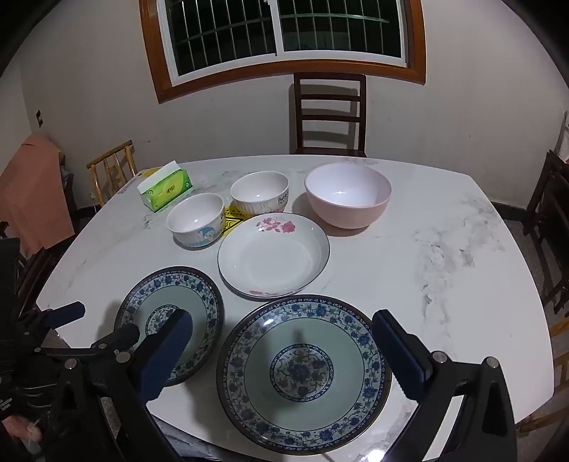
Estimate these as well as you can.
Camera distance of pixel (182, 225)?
0.400 meters
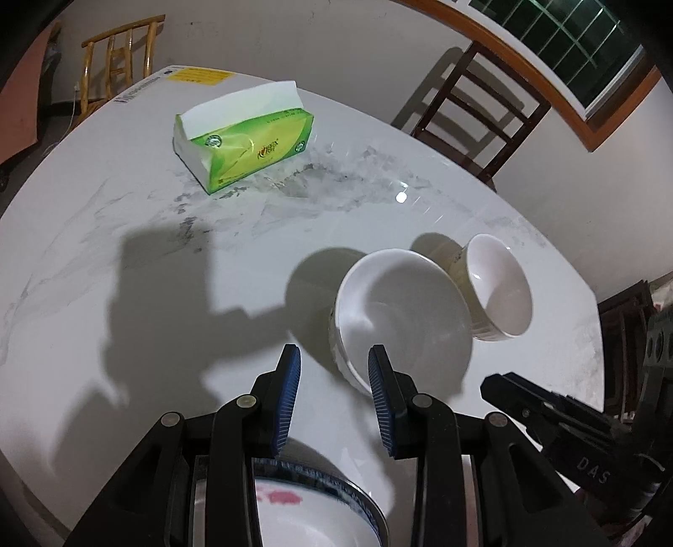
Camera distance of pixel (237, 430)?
0.062 meters
